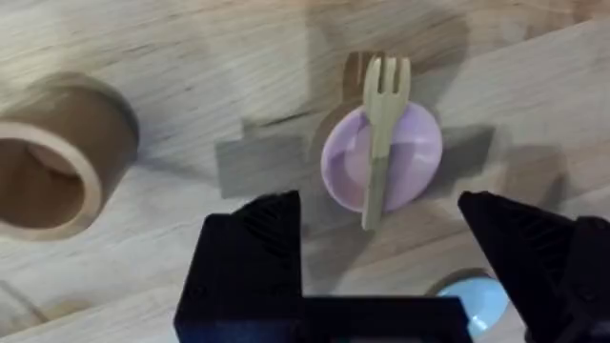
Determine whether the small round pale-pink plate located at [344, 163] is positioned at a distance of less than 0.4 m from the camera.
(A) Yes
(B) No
A
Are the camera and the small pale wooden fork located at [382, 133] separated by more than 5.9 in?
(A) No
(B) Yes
B
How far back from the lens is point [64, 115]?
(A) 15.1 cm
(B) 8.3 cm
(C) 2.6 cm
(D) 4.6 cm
A
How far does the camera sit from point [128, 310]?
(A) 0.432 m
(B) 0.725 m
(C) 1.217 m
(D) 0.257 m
D
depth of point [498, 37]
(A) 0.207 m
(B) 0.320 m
A
